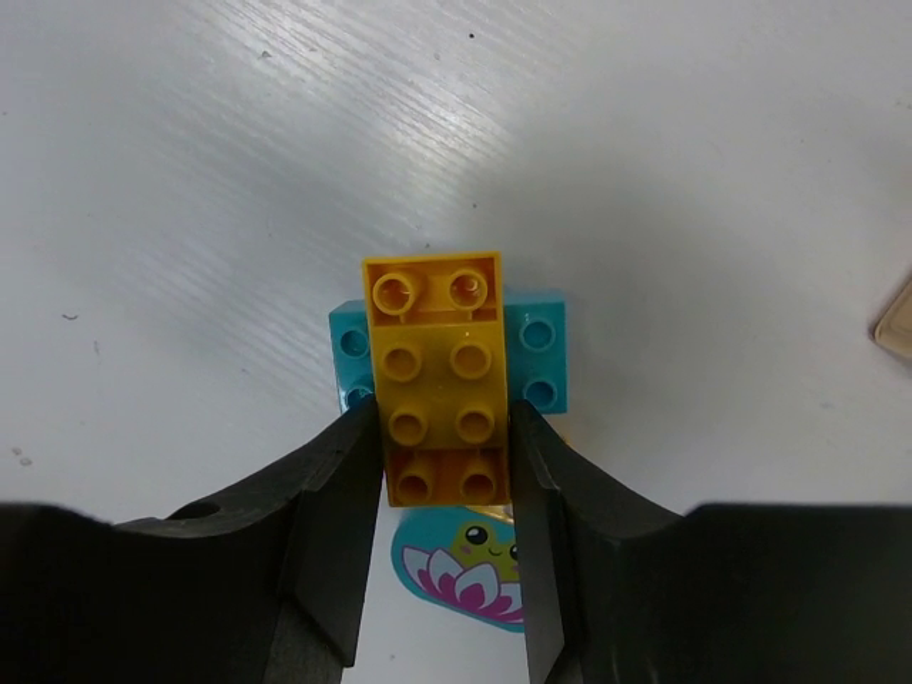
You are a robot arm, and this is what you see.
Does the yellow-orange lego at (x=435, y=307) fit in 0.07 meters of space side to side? Yes
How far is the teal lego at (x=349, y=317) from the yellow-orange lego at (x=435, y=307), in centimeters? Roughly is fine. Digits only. 3
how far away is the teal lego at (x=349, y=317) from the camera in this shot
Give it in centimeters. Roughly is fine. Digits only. 15
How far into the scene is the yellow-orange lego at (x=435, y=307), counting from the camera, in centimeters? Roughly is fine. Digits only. 13
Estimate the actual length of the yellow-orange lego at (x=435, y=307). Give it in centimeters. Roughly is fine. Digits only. 6
